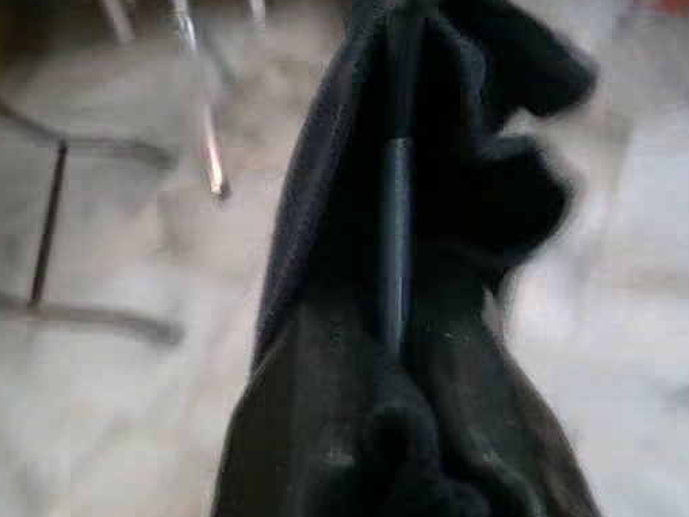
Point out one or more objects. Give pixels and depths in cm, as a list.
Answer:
- thin dark bar (395, 228): 7.8 cm

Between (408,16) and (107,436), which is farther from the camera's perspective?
(107,436)

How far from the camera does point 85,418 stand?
0.844 meters

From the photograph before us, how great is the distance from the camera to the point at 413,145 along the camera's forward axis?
8.7 centimetres

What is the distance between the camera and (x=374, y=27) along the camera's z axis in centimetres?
7.7

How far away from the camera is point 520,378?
0.218 ft

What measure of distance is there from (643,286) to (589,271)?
8.7 cm

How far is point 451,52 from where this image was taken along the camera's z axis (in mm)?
82

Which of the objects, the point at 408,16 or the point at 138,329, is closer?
the point at 408,16

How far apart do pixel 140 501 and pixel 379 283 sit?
2.746ft

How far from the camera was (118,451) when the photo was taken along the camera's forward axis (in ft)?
2.678

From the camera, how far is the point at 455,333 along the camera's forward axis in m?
0.068

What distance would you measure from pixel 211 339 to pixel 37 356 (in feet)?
0.968

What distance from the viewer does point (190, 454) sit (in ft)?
2.656

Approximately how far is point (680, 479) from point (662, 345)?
0.650ft

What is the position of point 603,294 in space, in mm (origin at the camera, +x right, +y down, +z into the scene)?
(434, 59, 922)

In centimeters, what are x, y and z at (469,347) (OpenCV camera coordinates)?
(1.5, 1.0, 6.5)
